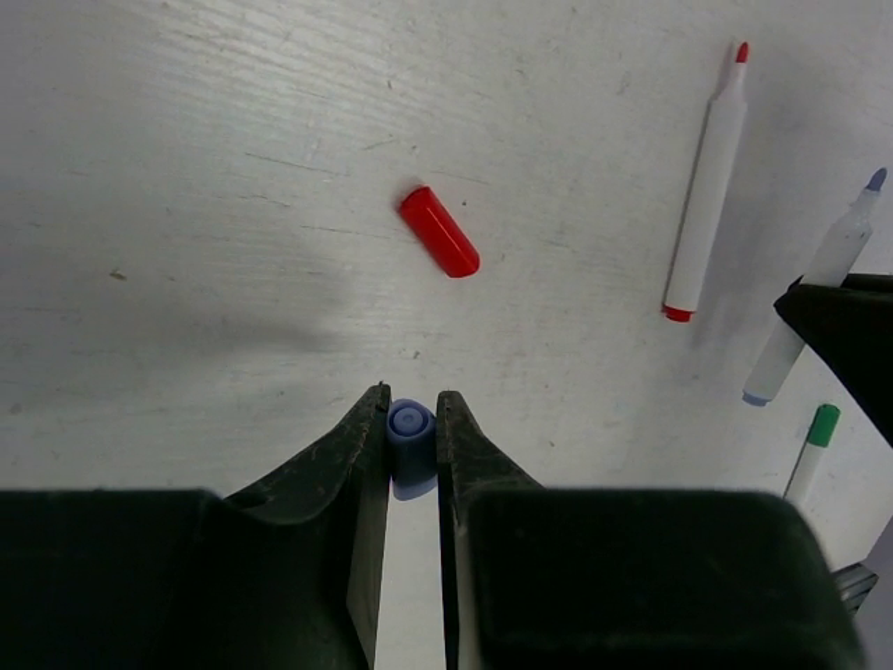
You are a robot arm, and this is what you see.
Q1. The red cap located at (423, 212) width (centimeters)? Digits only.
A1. 1.2

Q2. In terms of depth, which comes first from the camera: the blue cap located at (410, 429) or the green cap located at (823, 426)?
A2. blue cap

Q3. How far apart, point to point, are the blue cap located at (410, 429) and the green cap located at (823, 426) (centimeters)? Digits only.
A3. 38.5

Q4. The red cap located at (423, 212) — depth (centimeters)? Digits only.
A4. 16.2

